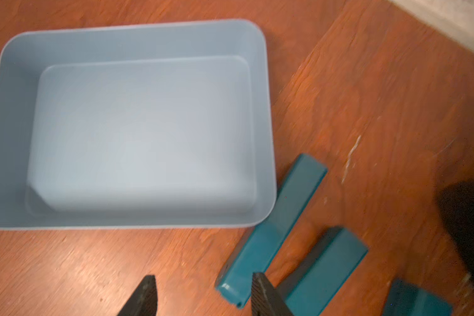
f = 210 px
If the left side of the image is trimmed away right up to the gripper, is the teal bars removed?
No
Which direction, right or left, would the teal bars travel in this view if relocated farther from the gripper on the same side?
Right
Suppose the light blue storage box near x=13, y=112 moved straight down the image without any sideways drift. Would it end up in the right half of the frame?
No
